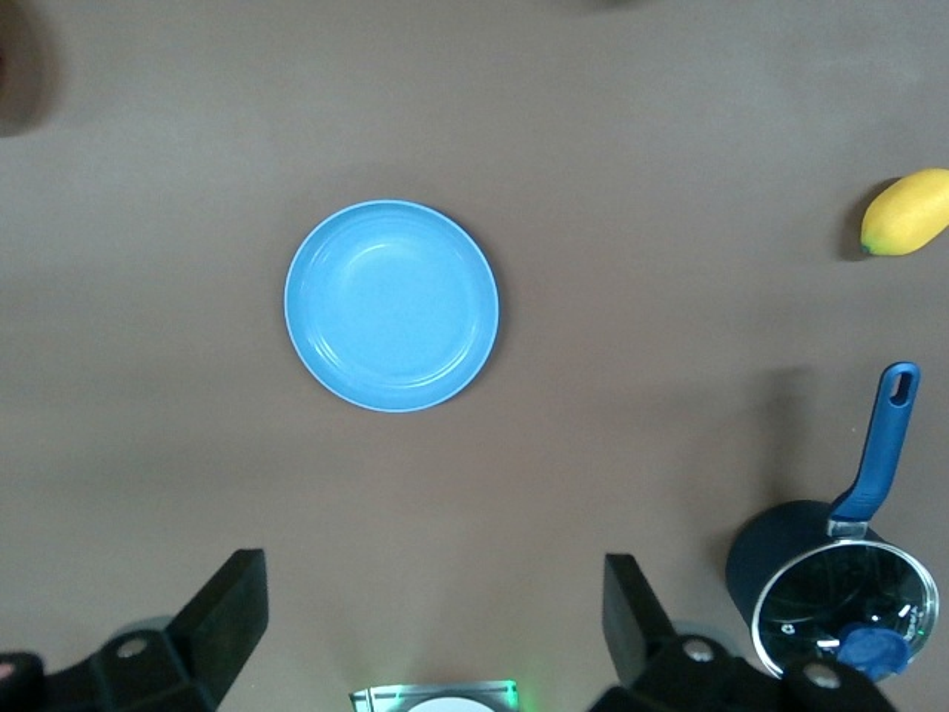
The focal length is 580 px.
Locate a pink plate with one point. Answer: Not visible
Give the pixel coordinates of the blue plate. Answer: column 390, row 306
